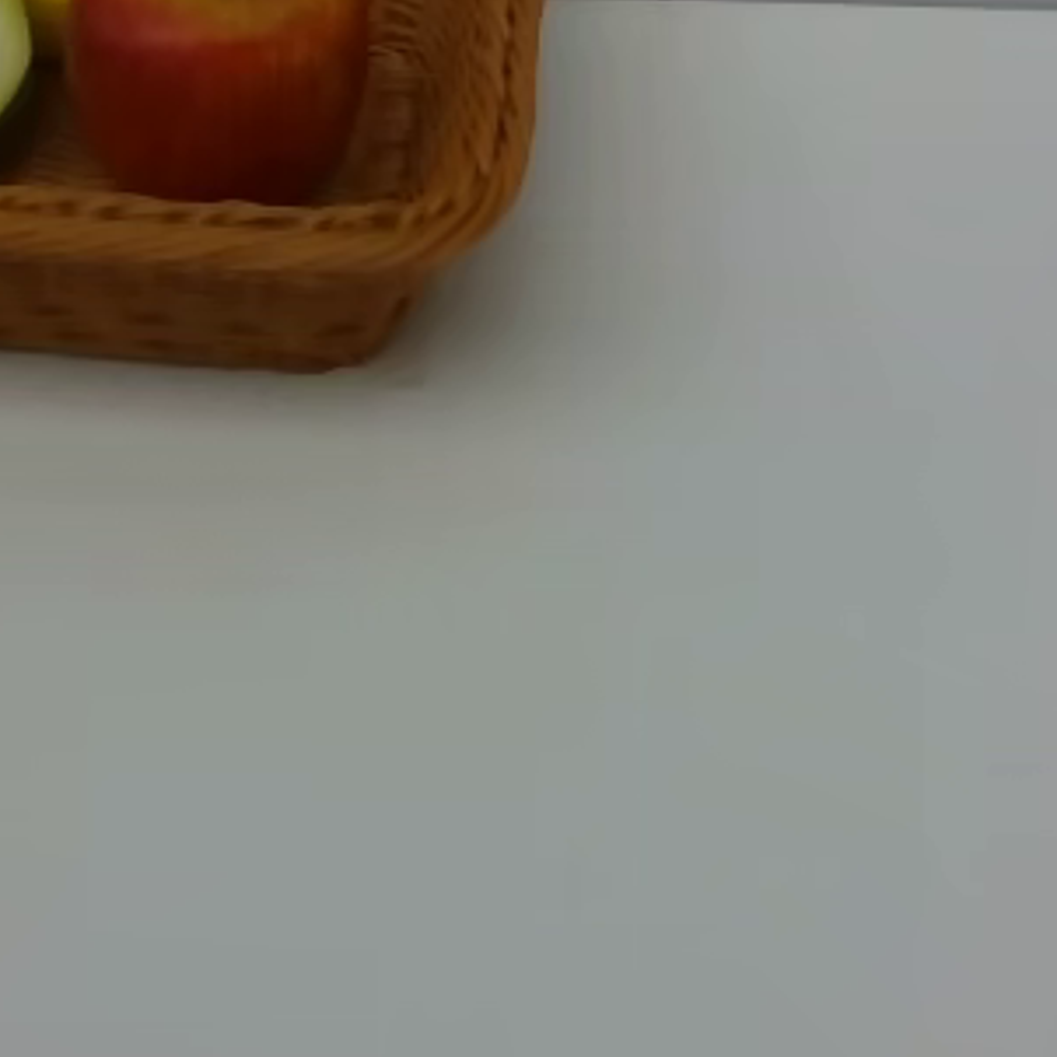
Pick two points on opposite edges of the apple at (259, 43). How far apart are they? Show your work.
True size ≈ 7.7 cm
Opposite edges: (71, 36), (365, 48)
Apparent size = √((365 - 71)² + (48 - 36)²) = 294 px
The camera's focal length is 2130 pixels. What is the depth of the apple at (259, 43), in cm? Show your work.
Distance from the camera = focal length × true size / apparent size = 2130 × 7.7 / 294 = 55.8 cm
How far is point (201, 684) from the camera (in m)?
0.50
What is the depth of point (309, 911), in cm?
45.9
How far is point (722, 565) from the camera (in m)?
0.53
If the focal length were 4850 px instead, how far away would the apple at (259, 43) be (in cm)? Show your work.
Distance from the camera = focal length × true size / apparent size = 4850 × 7.7 / 294 = 127.0 cm
